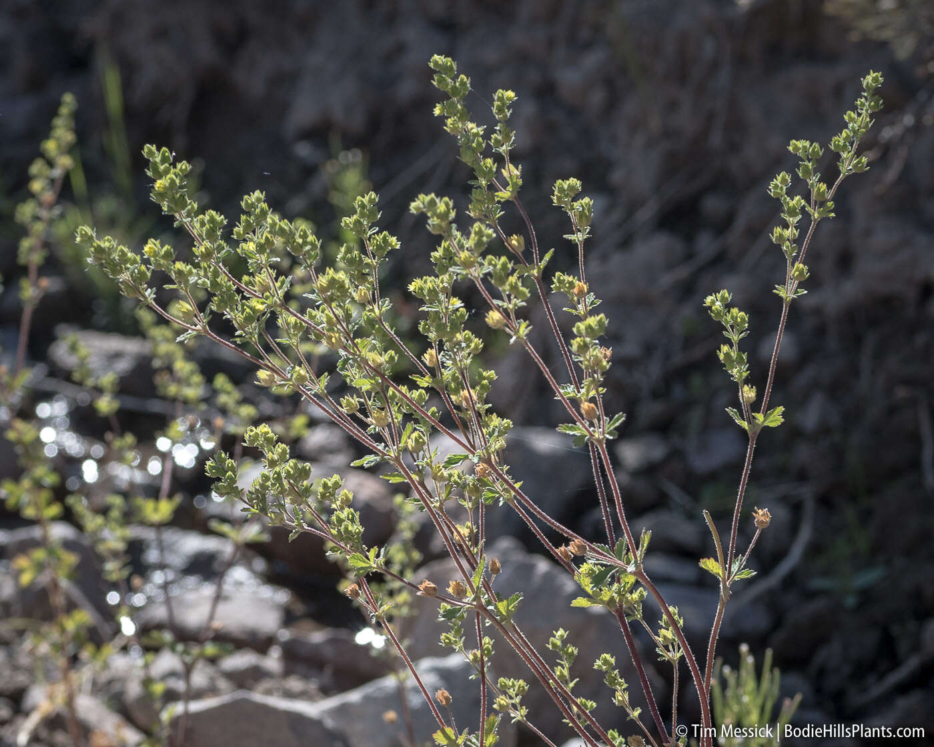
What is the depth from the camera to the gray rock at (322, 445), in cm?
512.1
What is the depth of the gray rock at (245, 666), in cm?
357.4
